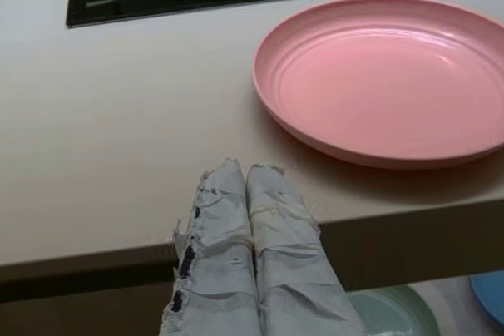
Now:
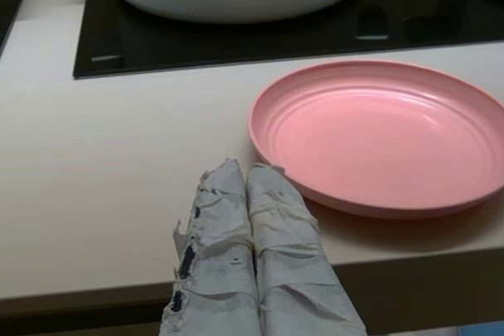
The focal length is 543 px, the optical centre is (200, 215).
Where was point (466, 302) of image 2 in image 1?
[481, 252]
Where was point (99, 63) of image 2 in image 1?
[94, 9]
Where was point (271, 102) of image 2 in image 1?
[276, 47]
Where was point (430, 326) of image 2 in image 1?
[439, 277]
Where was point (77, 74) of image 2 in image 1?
[71, 22]
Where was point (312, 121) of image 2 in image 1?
[319, 65]
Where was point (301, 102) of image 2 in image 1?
[307, 46]
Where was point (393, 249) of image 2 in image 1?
[405, 201]
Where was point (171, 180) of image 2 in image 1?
[172, 134]
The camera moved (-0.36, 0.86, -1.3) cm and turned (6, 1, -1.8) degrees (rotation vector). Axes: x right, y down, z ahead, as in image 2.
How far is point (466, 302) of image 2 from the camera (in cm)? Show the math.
In image 1: (481, 252)
Lens distortion: small
Corrected for the turn = (481, 252) rotated by (-6, -1, 1.8) degrees = (471, 318)
Shift in y = 318 - 302 = 16 px
Pixels from centre = 318 - 215 = 103 px
Depth = (focal length · move down - pixels from centre · move ahead) / shift = (543 · 0.86 - 103 · (-1.3)) / 16 = (466.98 - (-133.9)) / 16 = 600.88 / 16 = 37.6 cm
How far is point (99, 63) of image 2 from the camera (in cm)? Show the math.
In image 1: (94, 9)
Lens distortion: small
Corrected for the turn = (94, 9) rotated by (-6, -1, 1.8) degrees = (93, 68)
Shift in x = 93 - 99 = -6 px, too small to triangulate
Depth by eye ≈ 55.0 cm
